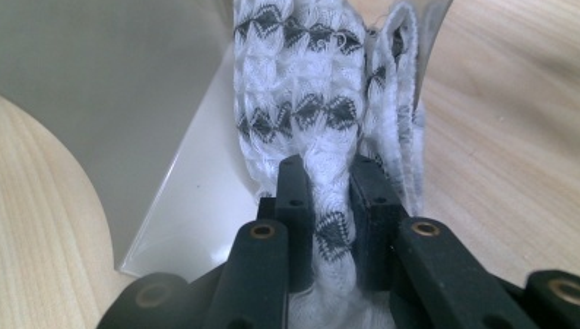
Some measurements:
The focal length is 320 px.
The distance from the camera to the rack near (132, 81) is 11.6 cm.
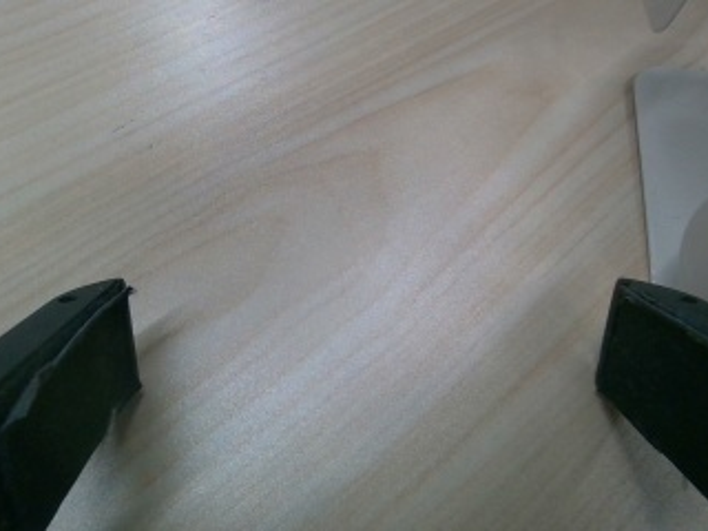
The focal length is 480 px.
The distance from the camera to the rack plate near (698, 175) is 13.1 cm.
